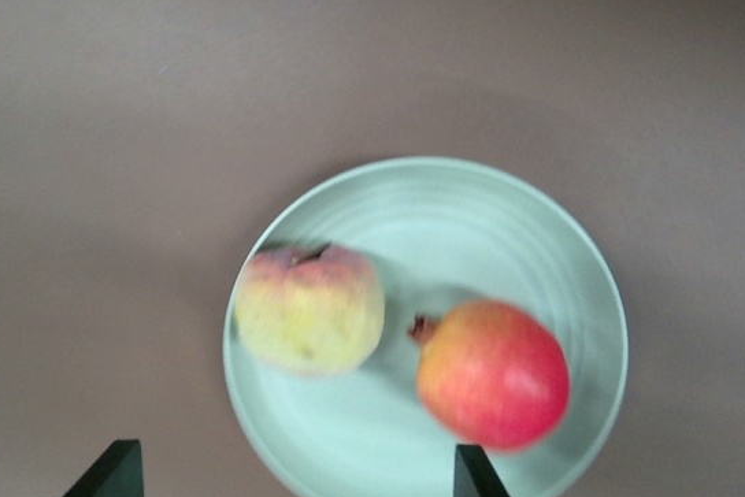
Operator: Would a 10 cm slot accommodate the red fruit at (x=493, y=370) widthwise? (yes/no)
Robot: Yes
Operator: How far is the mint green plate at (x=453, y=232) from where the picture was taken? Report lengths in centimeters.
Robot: 30.4 cm
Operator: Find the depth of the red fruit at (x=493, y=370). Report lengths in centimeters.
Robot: 24.8 cm
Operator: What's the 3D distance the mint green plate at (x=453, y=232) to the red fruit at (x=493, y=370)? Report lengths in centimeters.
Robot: 8.8 cm
